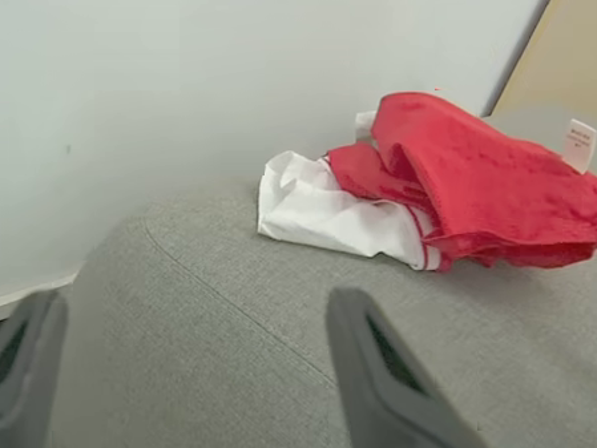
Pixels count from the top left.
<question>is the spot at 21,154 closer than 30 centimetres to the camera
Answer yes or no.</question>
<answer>no</answer>
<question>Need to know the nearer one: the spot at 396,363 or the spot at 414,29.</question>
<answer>the spot at 396,363</answer>
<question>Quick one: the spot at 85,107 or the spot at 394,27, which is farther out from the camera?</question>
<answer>the spot at 394,27</answer>
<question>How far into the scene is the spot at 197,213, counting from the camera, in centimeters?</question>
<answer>49.9 centimetres</answer>
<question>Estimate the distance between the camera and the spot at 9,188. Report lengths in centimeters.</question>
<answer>65.8 centimetres</answer>
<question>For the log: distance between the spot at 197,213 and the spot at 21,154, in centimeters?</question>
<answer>26.5 centimetres</answer>
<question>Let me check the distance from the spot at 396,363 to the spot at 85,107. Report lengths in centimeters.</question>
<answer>65.9 centimetres</answer>
